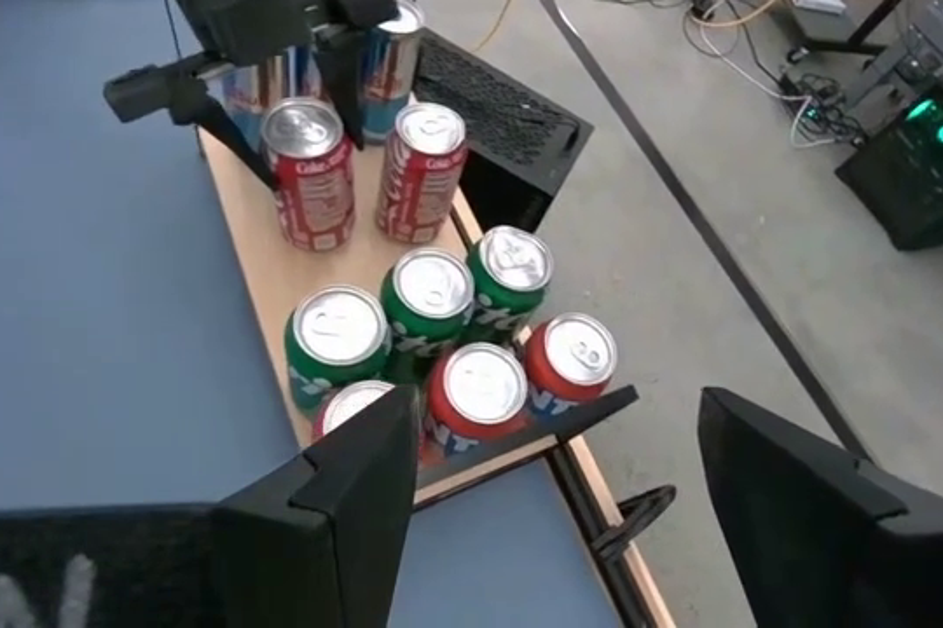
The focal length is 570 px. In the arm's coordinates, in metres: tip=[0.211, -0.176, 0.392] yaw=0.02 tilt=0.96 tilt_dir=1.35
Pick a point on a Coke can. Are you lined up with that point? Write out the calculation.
Coke can: pixel (477, 381)
Spot straight below the gripper: (363, 604)
Error right in the image ≈ 0.039 m
Error up in the image ≈ 0.115 m
Image right, in the arm's axes = (cos(yaw), sin(yaw)) = (cos(0.02), sin(0.02)) = (1.000, 0.020)
Image up, in the arm's axes = (-sin(yaw), cos(yaw)) = (-0.020, 1.000)
Move = error right × image right + error up × image up = 0.039 × (1.000, 0.020) + 0.115 × (-0.020, 1.000) = (0.037, 0.116) m
Target = tip + move = (0.211, -0.176) + (0.037, 0.116) = (0.248, -0.060) m
Distance to move = √(0.037² + 0.116²) = 0.122 m
Lined up (within 0.02 m)? 0.122 ≥ 0.02, so no
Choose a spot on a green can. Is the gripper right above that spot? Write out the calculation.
Green can: pixel (337, 332)
Spot straight below the gripper: (363, 604)
Error right in the image ≈ -0.050 m
Error up in the image ≈ 0.133 m
Image right, in the arm's axes = (cos(yaw), sin(yaw)) = (cos(0.02), sin(0.02)) = (1.000, 0.020)
Image up, in the arm's axes = (-sin(yaw), cos(yaw)) = (-0.020, 1.000)
Move = error right × image right + error up × image up = -0.050 × (1.000, 0.020) + 0.133 × (-0.020, 1.000) = (-0.053, 0.132) m
Target = tip + move = (0.211, -0.176) + (-0.053, 0.132) = (0.158, -0.044) m
Distance to move = √((-0.053)² + 0.132²) = 0.142 m
Lined up (within 0.02 m)? 0.142 ≥ 0.02, so no
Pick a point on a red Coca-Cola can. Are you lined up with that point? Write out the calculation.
Red Coca-Cola can: pixel (306, 142)
Spot straight below the gripper: (363, 604)
Error right in the image ≈ -0.096 m
Error up in the image ≈ 0.277 m
Image right, in the arm's axes = (cos(yaw), sin(yaw)) = (cos(0.02), sin(0.02)) = (1.000, 0.020)
Image up, in the arm's axes = (-sin(yaw), cos(yaw)) = (-0.020, 1.000)
Move = error right × image right + error up × image up = -0.096 × (1.000, 0.020) + 0.277 × (-0.020, 1.000) = (-0.102, 0.275) m
Target = tip + move = (0.211, -0.176) + (-0.102, 0.275) = (0.109, 0.099) m
Distance to move = √((-0.102)² + 0.275²) = 0.293 m
Lined up (within 0.02 m)? 0.293 ≥ 0.02, so no
